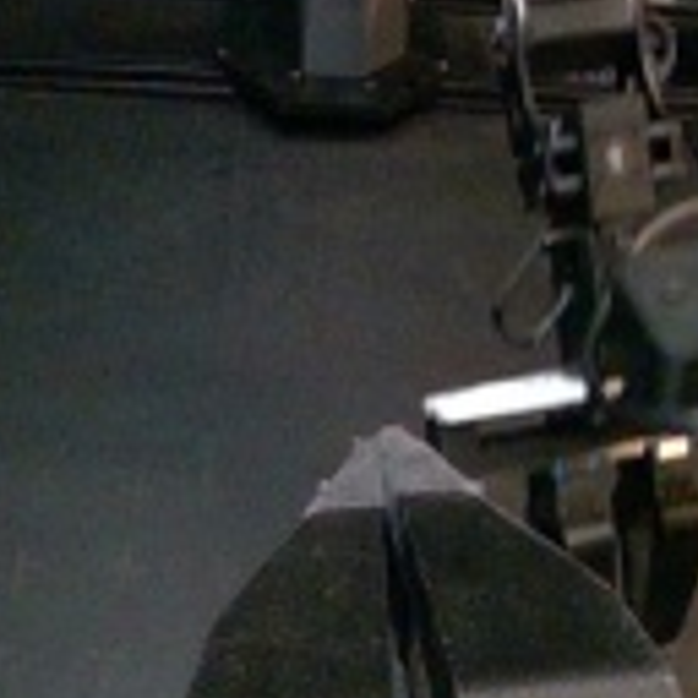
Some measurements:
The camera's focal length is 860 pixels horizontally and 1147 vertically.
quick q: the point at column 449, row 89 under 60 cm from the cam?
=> nope
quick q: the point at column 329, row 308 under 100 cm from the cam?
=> yep
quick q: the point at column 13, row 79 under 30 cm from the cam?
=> nope
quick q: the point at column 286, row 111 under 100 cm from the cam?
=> yep
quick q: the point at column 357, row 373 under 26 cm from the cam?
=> nope
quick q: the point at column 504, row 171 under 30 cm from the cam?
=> nope
